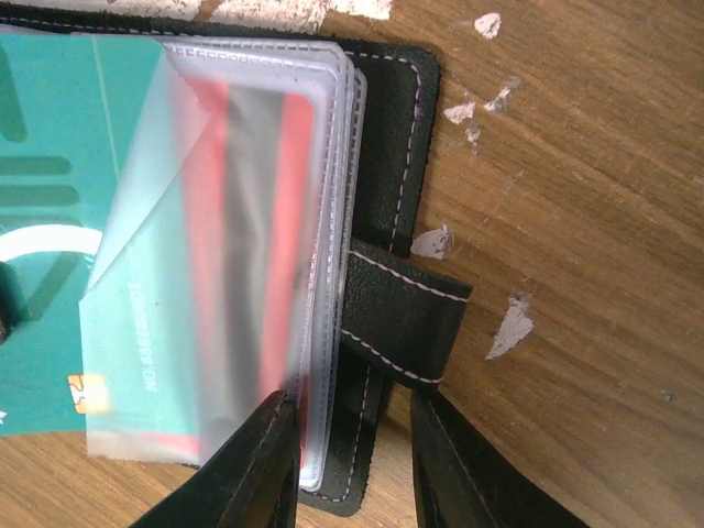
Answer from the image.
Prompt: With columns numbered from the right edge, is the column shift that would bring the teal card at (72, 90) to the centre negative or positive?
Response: Negative.

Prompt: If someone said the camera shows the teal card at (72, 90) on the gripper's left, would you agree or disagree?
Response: Agree.

